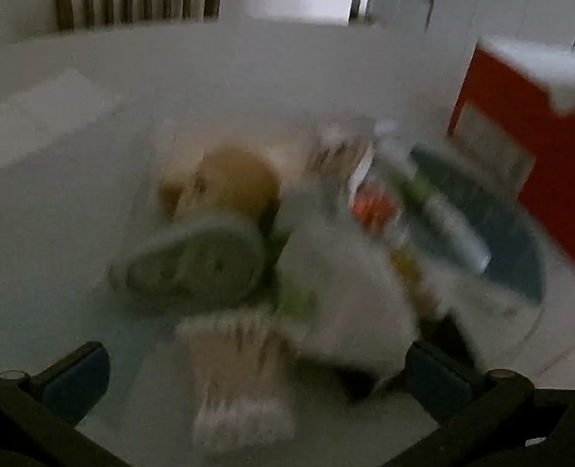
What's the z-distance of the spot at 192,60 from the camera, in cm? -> 48.1 centimetres.
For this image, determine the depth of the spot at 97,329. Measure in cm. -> 23.1 centimetres.
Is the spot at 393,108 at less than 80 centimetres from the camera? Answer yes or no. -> Yes.
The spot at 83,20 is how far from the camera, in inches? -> 39.1 inches.
